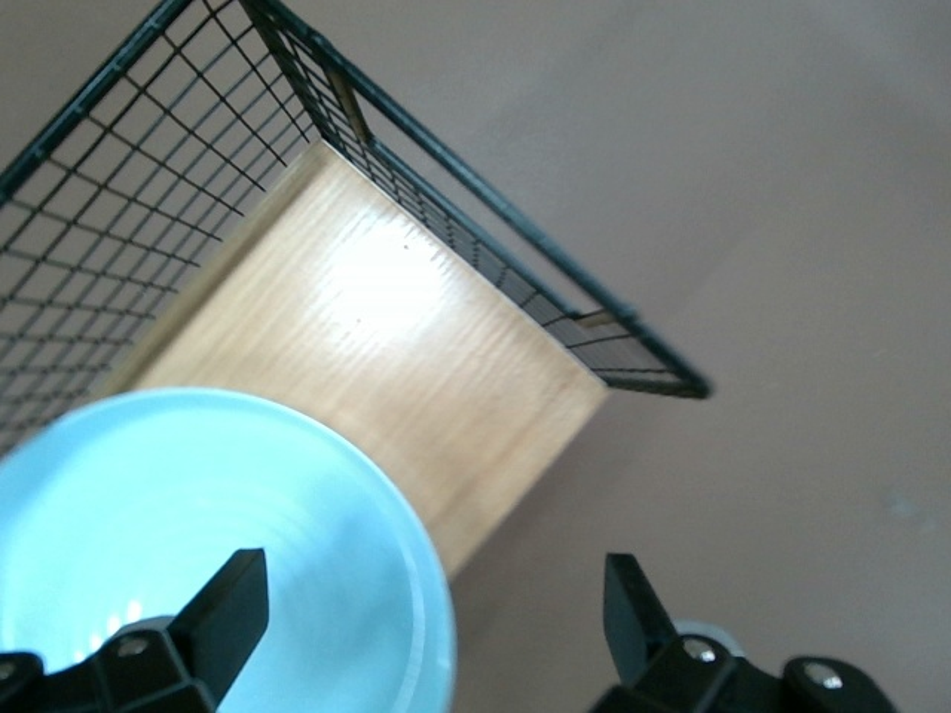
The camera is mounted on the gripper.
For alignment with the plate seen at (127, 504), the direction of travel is left.
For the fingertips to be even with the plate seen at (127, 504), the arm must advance 48 mm.
